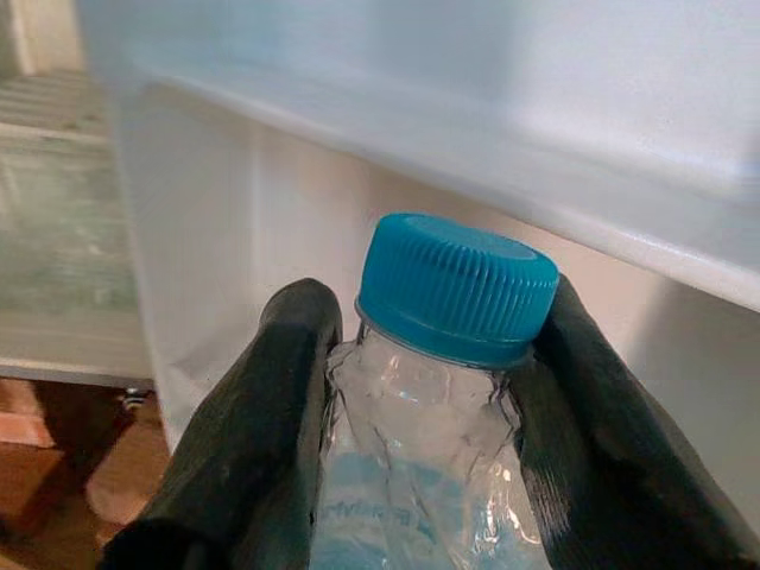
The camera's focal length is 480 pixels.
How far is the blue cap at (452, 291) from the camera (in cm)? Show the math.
True size ≈ 2.8 cm
Edge pixels: (365, 266), (544, 318)
Size in pixels = √((544 − 365)² + (318 − 266)²) = 186 px
Depth = focal length × true size ÷ size in pixels = 480 × 2.8 ÷ 186 = 7.2 cm
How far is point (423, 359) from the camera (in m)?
0.08
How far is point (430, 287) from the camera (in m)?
0.07
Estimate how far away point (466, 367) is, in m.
0.07
